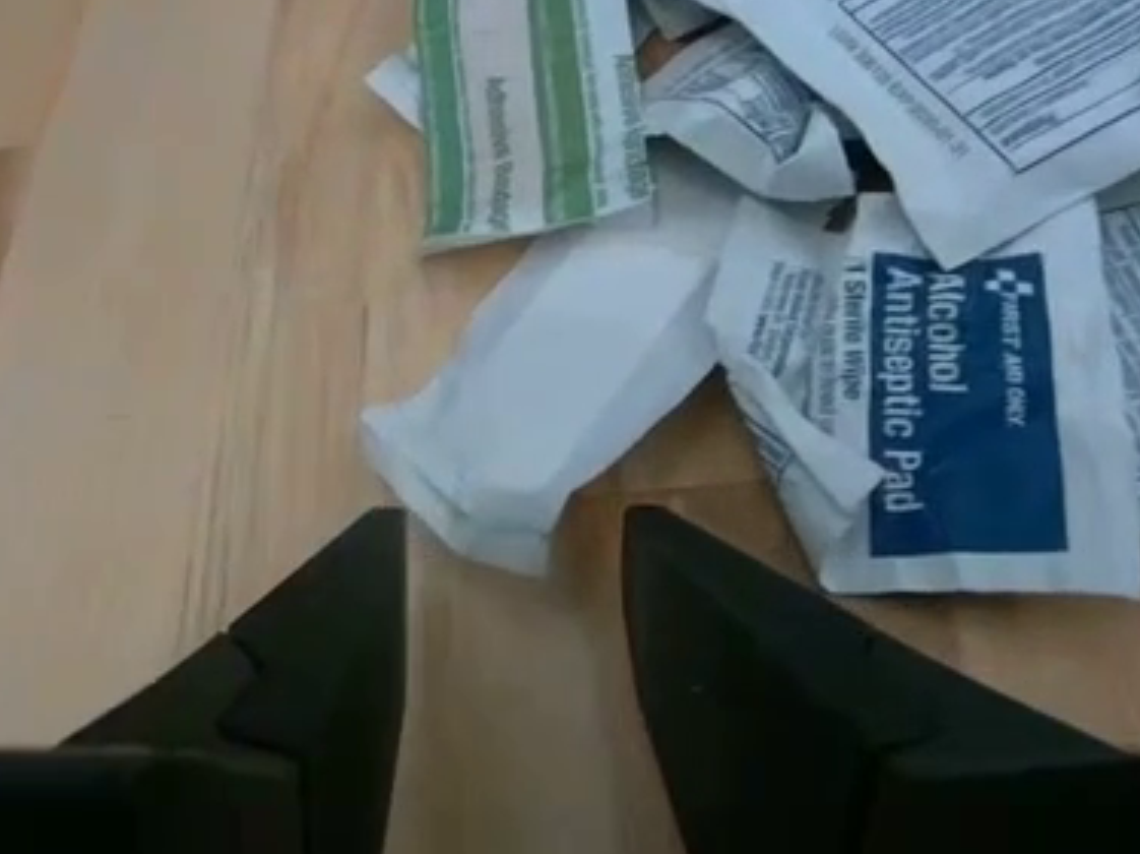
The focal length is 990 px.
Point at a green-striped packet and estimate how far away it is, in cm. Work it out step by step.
Location: (534, 135)
Edges: (423, 70), (628, 41)
Size in pixels = √((628 − 423)² + (70 − 41)²) = 207 px
Actual size ≈ 3.2 cm
Distance = focal length × actual size ÷ size in pixels = 990 × 3.2 ÷ 207 = 15.3 cm
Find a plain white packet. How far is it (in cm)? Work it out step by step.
Location: (583, 358)
Edges: (424, 522), (730, 216)
Size in pixels = √((730 − 424)² + (522 − 216)²) = 433 px
Actual size ≈ 5.4 cm
Distance = focal length × actual size ÷ size in pixels = 990 × 5.4 ÷ 433 = 12.3 cm
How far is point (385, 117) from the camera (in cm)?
16.3
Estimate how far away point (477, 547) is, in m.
0.114
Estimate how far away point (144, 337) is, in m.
0.150
